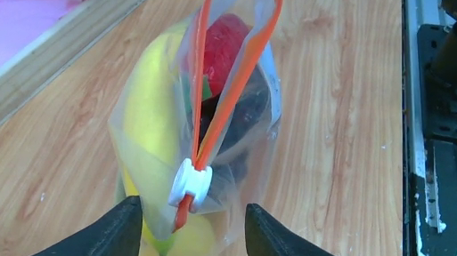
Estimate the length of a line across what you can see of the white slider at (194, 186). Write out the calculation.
Actual size ≈ 1.4 cm
Endpoints: (175, 180), (208, 191)
Size in pixels = sqrt((208 - 175)^2 + (191 - 180)^2) = 35 px
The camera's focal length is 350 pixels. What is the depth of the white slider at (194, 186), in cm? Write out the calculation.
Distance from the camera = focal length * actual size / size in pixels = 350 * 1.4 / 35 = 14.0 cm
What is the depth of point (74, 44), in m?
0.472
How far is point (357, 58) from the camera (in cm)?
45.3
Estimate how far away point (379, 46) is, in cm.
46.4
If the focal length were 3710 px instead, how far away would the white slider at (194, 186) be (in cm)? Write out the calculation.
Distance from the camera = focal length * actual size / size in pixels = 3710 * 1.4 / 35 = 148.4 cm
